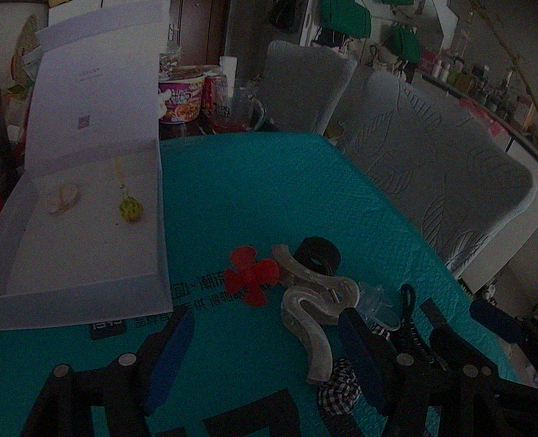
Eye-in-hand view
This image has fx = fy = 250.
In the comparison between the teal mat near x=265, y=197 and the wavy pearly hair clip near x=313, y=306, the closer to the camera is the wavy pearly hair clip.
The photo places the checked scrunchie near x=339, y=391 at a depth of 136 mm.
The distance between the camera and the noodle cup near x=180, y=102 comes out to 456 mm.
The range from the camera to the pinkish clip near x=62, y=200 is 245 mm.
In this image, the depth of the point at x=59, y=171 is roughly 254 mm.
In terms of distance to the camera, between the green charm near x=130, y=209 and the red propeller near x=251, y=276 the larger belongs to the green charm.
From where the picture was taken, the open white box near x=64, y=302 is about 137 mm away.
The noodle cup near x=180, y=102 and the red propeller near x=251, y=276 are 422 mm apart.
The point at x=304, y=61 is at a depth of 739 mm.
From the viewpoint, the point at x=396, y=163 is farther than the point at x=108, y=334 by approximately 303 mm.
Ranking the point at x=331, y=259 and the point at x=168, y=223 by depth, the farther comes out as the point at x=168, y=223.
